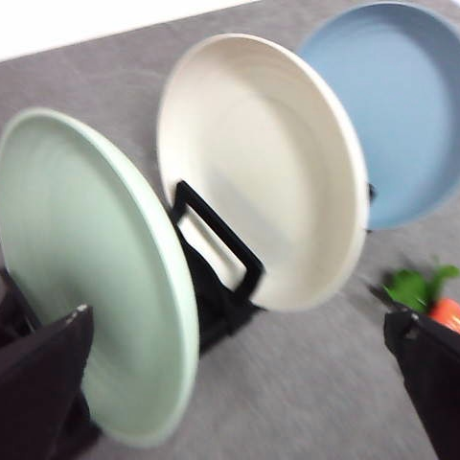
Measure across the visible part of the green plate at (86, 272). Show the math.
Real size ≈ 19.5 cm
Edge pixels: (15, 116), (184, 412)
Apparent size = √((184 − 15)² + (412 − 116)²) = 341 px
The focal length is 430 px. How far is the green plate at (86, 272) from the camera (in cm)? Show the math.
Depth = focal length × real size ÷ apparent size = 430 × 19.5 ÷ 341 = 24.6 cm
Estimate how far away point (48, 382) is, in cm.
10.5
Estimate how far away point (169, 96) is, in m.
0.360
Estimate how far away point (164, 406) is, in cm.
23.3
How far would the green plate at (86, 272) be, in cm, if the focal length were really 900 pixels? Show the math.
Depth = focal length × real size ÷ apparent size = 900 × 19.5 ÷ 341 = 51.5 cm
